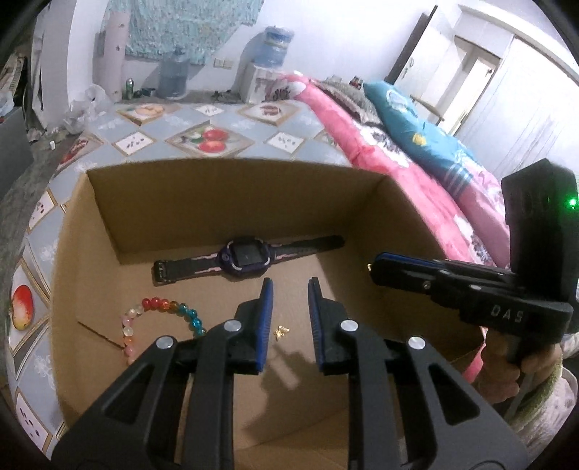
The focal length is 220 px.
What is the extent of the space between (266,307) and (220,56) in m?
2.117

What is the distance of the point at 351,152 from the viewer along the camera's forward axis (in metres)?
0.473

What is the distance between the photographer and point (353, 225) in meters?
0.297

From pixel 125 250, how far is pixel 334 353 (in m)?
0.222

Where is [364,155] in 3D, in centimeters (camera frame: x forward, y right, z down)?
(46.1, 16.4, -16.8)

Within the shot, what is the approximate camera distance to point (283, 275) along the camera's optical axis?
24.0 centimetres

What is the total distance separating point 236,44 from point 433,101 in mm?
2761

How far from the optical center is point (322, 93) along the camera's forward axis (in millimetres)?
647

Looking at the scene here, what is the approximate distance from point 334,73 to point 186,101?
57.55 inches

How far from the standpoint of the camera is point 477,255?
397mm

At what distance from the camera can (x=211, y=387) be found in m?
0.048

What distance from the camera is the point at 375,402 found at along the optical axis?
0.042 metres

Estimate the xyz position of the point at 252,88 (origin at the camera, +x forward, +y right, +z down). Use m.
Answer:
(1.582, -0.329, -1.197)

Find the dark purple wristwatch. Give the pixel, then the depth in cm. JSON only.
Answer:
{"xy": [250, 256], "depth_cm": 22.6}

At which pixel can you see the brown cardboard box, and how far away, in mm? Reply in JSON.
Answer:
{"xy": [232, 206], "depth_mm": 198}

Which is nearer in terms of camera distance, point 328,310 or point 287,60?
point 328,310

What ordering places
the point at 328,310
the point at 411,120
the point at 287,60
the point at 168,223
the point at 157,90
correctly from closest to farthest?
the point at 328,310 < the point at 168,223 < the point at 411,120 < the point at 157,90 < the point at 287,60

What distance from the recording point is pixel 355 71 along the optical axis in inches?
72.89

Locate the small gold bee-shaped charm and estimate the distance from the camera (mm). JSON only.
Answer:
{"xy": [281, 331], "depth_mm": 200}

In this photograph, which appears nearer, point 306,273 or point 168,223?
point 168,223
